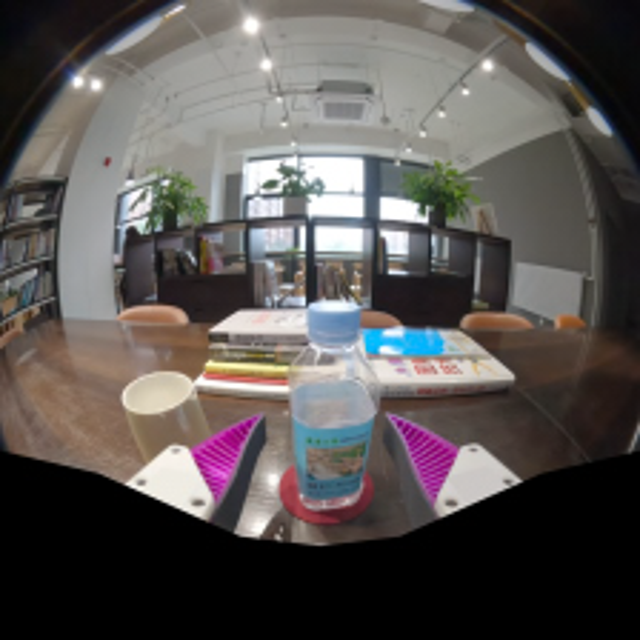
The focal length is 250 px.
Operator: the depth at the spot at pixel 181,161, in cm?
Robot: ~459.2 centimetres
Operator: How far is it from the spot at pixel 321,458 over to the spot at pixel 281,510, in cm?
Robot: ~8.7 centimetres
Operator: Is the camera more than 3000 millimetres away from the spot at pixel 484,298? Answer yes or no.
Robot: no
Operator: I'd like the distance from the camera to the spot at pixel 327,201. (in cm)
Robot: ~570.8 centimetres
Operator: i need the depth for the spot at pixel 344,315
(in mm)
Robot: ~135 millimetres
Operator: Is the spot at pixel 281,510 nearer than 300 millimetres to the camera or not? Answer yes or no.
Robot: yes
